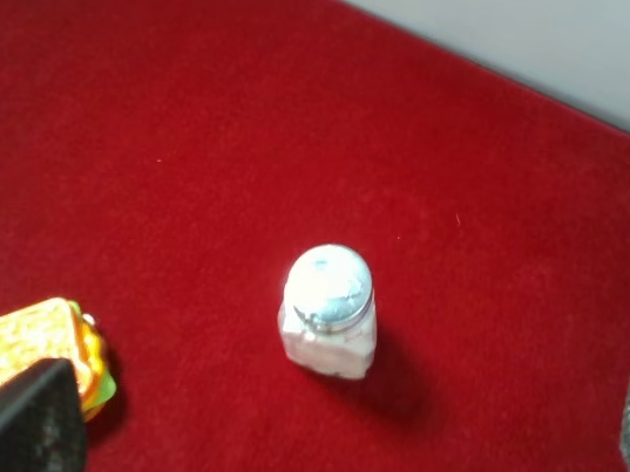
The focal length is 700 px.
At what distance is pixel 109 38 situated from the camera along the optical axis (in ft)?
1.320

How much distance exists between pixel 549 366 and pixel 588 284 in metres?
0.046

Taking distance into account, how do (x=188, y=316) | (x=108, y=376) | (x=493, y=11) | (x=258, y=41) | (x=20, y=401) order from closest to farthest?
1. (x=20, y=401)
2. (x=108, y=376)
3. (x=188, y=316)
4. (x=493, y=11)
5. (x=258, y=41)

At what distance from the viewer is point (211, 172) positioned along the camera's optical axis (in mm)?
368

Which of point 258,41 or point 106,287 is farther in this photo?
point 258,41

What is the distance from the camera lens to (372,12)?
16.15 inches

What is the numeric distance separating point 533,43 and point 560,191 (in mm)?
79

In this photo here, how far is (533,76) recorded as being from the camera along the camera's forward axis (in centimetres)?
38.6

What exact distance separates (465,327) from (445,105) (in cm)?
12.4

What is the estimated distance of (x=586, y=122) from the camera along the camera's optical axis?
1.228 feet

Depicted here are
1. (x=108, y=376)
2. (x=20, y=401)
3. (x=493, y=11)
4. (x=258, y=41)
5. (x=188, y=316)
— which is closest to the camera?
(x=20, y=401)

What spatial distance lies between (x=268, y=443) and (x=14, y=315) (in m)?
0.122

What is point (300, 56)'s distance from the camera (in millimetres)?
396

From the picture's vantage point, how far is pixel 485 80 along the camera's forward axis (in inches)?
15.23

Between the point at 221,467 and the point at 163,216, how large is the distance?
0.412ft

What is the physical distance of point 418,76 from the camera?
1.275 feet

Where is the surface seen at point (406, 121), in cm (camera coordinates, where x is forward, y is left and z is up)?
(37.8, -4.9, 6.2)

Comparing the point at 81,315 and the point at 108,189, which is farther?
the point at 108,189

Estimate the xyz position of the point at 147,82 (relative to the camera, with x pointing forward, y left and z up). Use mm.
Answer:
(390, 92, 84)

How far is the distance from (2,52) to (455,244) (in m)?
0.271

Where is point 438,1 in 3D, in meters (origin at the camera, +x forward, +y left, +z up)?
(0.377, -0.066, 0.125)

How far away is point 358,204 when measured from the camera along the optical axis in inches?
14.12

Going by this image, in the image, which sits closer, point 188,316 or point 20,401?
point 20,401
